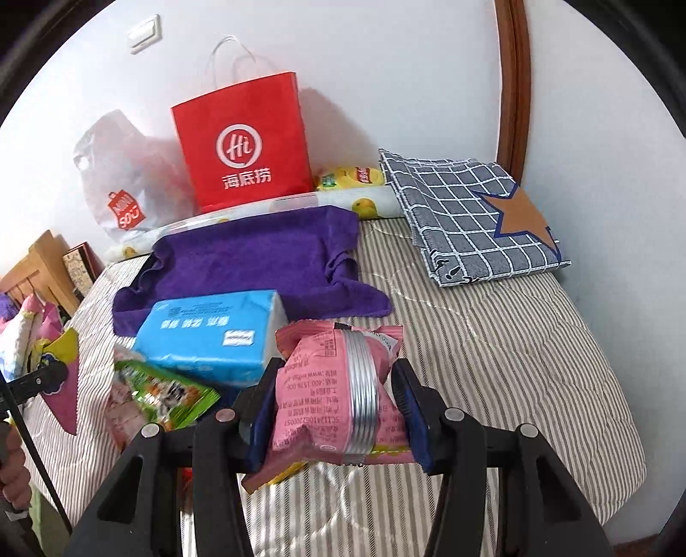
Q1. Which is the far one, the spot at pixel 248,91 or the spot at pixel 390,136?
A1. spot at pixel 390,136

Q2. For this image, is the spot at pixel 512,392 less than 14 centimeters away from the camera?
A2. No.

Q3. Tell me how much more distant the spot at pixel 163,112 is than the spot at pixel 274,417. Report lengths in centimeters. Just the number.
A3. 29

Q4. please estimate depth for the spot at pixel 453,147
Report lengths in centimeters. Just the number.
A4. 49

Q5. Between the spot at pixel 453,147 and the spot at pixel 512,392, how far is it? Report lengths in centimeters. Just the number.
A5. 54

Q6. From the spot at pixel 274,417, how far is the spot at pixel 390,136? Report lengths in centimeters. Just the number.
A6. 57

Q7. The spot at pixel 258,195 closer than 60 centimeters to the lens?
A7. Yes.

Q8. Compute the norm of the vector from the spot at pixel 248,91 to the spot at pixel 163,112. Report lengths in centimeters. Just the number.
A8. 27

